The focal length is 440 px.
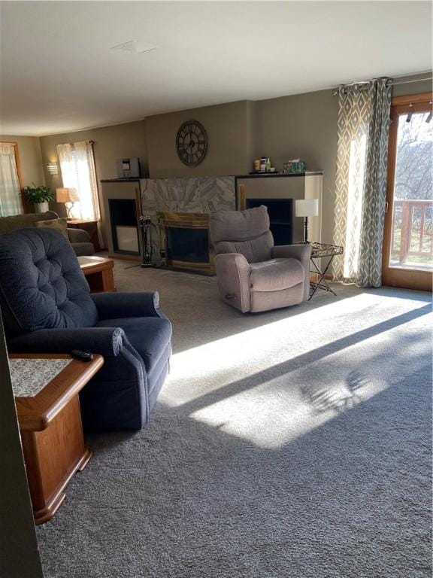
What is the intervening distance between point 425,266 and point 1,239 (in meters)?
4.40

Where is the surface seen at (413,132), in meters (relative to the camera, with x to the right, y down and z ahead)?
(2.15, -1.71, 4.77)

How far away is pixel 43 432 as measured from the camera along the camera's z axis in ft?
6.11

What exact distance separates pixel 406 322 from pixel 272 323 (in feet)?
3.98

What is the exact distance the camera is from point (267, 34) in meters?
3.01

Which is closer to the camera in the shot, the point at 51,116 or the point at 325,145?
the point at 325,145

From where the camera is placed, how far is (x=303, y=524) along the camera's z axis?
68.5 inches

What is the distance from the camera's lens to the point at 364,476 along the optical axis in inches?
79.0

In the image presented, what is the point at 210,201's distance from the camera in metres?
6.22

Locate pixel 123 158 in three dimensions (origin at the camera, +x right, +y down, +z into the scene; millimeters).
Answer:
(-1675, -2354, 7871)

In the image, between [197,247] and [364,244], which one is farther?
[197,247]

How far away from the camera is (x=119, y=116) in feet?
22.2

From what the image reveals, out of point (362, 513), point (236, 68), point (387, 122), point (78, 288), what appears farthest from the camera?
point (387, 122)

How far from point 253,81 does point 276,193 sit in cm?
140

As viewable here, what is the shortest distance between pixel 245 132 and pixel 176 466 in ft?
15.6

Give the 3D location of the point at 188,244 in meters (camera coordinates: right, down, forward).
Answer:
(-0.44, -0.69, 6.74)

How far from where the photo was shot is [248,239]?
4.91 m

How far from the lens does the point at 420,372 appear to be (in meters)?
3.02

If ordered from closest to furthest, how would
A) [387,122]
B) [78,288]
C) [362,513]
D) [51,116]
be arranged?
[362,513]
[78,288]
[387,122]
[51,116]

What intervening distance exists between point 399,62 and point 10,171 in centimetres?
757

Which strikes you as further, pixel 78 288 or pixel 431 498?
pixel 78 288

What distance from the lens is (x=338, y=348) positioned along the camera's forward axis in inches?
137

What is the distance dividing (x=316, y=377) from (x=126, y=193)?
17.9 feet
